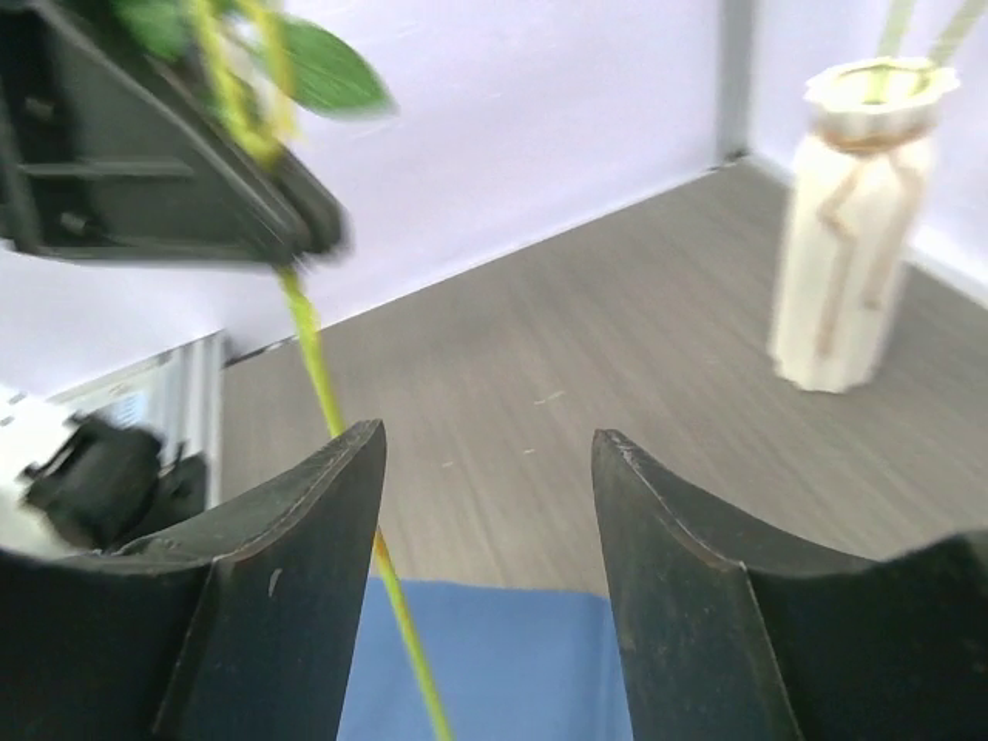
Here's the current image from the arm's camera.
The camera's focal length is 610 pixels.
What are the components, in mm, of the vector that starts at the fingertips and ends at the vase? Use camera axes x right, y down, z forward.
(223, -146, 206)
